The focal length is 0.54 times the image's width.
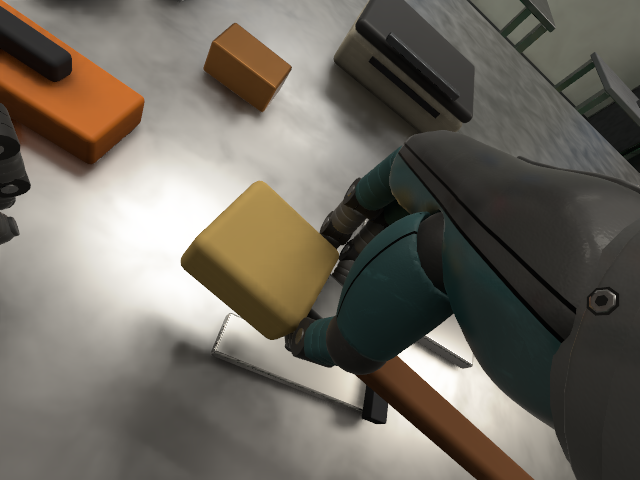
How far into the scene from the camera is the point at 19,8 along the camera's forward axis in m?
0.274

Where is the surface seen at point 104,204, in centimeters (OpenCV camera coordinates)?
(-14.9, -2.5, 24.5)

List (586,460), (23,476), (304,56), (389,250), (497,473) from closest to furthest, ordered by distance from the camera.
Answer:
(586,460) < (389,250) < (23,476) < (497,473) < (304,56)

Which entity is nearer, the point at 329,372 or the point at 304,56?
the point at 329,372

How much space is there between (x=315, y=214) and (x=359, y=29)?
25.8 cm

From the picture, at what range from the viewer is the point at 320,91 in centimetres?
43.5

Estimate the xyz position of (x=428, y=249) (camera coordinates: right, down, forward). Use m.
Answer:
(0.027, 0.002, 0.087)

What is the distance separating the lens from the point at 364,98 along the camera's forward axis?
1.581 ft

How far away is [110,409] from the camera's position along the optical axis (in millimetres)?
199

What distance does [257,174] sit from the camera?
32.7 cm

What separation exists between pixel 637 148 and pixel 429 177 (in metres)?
4.315

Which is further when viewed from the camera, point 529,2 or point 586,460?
point 529,2

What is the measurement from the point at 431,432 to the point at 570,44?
518.5 centimetres

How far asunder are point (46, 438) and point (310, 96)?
0.385 metres

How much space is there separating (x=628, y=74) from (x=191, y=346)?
5.553m

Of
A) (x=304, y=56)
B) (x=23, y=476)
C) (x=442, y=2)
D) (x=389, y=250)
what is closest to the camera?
(x=389, y=250)

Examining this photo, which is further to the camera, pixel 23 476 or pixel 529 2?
pixel 529 2

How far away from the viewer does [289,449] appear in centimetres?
23.9

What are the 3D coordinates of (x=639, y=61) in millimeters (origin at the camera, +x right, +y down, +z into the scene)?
(3517, -1965, 3887)

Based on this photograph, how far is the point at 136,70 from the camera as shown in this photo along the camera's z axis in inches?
12.05

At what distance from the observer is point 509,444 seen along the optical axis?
348 mm

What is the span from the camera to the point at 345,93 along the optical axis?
463 mm

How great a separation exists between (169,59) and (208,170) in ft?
0.403
